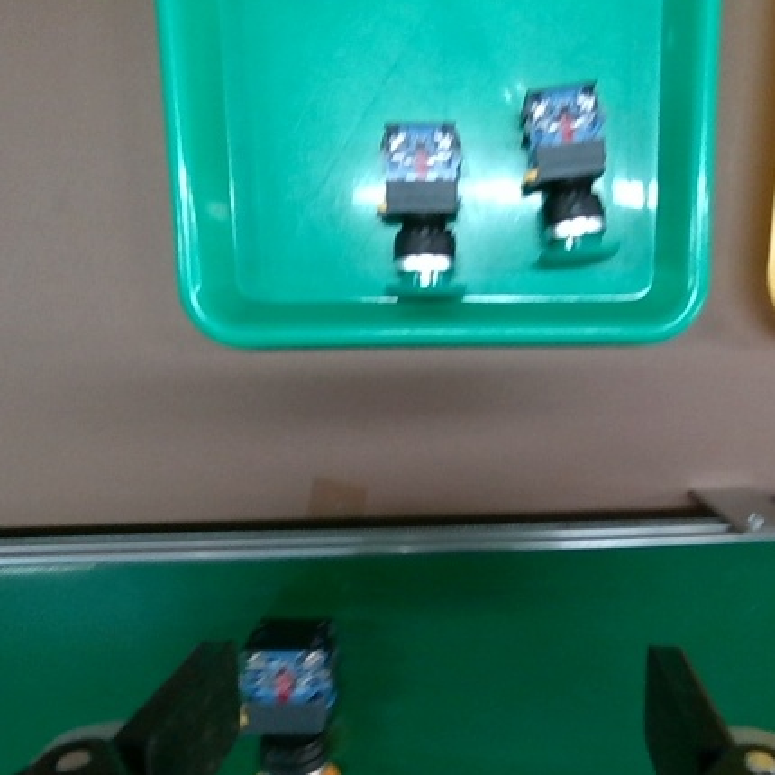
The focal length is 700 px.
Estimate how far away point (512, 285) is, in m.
0.355
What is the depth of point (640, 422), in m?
0.372
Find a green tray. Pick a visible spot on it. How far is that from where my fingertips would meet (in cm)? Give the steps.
Where the fingertips would meet: at (449, 664), depth ≈ 16.4 cm
Green tray: at (287, 69), depth ≈ 33.2 cm
Forward = object depth - fingertip depth = 33.2 - 16.4 = 16.8 cm
Right of the fingertips ≈ -8.9 cm
Down from the fingertips ≈ -22.3 cm
Total distance = √(forward² + right² + down²) = √(16.8² + (-8.9)² + (-22.3)²) = 29.3 cm
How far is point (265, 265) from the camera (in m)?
0.349
